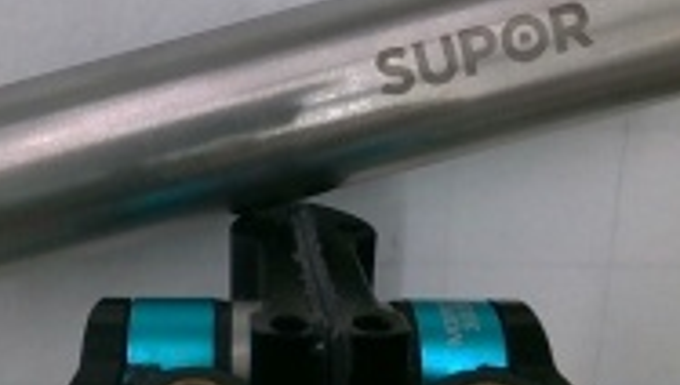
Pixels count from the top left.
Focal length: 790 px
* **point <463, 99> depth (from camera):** 9.8 cm
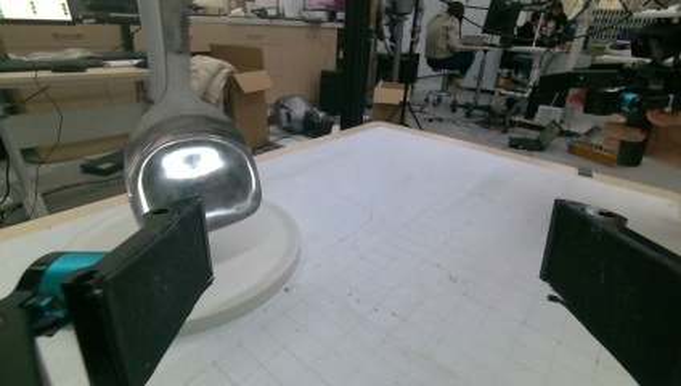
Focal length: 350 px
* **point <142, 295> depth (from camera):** 6.3 cm
